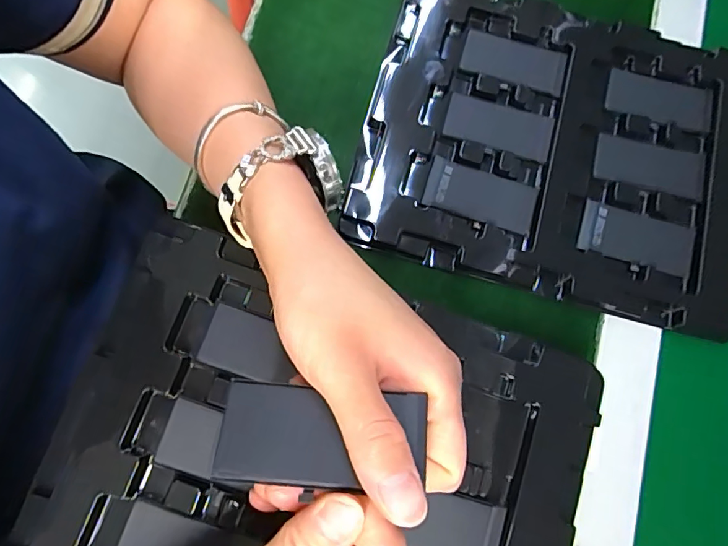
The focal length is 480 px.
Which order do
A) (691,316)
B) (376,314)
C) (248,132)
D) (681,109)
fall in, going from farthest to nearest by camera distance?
1. (681,109)
2. (691,316)
3. (248,132)
4. (376,314)

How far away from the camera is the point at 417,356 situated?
186 millimetres

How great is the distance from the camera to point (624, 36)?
0.352 meters

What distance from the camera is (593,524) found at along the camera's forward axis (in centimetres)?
29.7

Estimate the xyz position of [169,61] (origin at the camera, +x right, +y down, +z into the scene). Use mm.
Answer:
(-111, -121, 272)

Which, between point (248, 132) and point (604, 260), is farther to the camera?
point (604, 260)

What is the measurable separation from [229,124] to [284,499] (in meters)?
0.187

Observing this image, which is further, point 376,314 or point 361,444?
point 376,314

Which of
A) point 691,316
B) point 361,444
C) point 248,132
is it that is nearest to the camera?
point 361,444

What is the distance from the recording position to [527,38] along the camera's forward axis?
358 millimetres

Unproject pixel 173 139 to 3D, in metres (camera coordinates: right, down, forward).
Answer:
(-0.118, -0.083, 0.295)

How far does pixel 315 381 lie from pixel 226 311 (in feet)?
0.384

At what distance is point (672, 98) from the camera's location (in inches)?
13.81

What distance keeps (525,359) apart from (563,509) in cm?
8.0

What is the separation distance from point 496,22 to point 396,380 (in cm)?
30.1

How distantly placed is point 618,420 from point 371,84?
288mm

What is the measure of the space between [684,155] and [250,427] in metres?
0.346

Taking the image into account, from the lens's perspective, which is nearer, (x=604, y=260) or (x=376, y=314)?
(x=376, y=314)

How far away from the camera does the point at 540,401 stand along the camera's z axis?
10.37 inches

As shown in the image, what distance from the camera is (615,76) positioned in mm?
352

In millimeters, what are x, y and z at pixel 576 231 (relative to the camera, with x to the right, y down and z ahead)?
(145, -28, 326)

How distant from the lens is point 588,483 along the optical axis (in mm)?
300

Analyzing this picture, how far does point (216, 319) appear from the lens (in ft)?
0.897
